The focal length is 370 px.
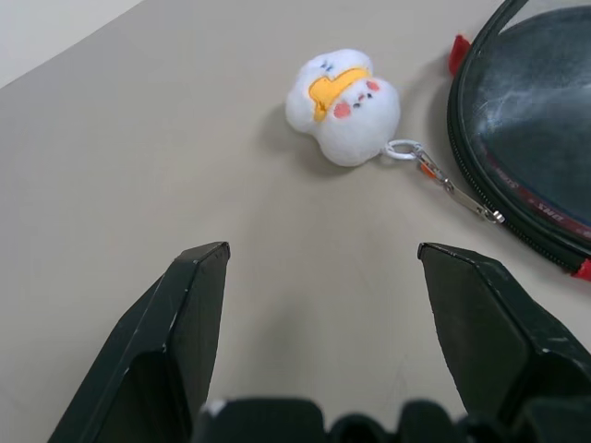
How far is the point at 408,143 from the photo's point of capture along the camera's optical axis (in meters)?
0.195

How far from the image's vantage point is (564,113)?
7.00 inches

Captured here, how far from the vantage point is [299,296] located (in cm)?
15.8

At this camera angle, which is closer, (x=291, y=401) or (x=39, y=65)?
(x=291, y=401)

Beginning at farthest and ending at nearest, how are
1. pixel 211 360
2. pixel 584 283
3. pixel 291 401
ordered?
1. pixel 584 283
2. pixel 211 360
3. pixel 291 401

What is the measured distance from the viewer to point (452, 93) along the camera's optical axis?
0.192 meters

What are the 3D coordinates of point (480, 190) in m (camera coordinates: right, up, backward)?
(0.087, 0.015, -0.170)

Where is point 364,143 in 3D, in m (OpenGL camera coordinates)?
(0.034, 0.040, -0.181)

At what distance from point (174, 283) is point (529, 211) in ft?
0.505

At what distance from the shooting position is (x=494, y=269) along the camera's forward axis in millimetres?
74

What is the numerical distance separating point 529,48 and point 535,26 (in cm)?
1.7

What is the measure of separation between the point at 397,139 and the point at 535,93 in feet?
0.236

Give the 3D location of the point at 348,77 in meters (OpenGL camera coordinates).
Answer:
(0.027, 0.074, -0.185)

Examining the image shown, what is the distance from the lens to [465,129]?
0.180 m

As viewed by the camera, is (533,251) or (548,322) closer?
(548,322)

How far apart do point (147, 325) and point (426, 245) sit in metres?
0.078

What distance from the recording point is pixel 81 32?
1.072 ft

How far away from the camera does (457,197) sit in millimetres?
176

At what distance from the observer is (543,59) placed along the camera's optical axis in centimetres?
19.1

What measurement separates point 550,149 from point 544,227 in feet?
0.141

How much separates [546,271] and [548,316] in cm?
11.0

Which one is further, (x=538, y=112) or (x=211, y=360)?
(x=538, y=112)

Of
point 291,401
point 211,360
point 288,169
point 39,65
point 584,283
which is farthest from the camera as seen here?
point 39,65
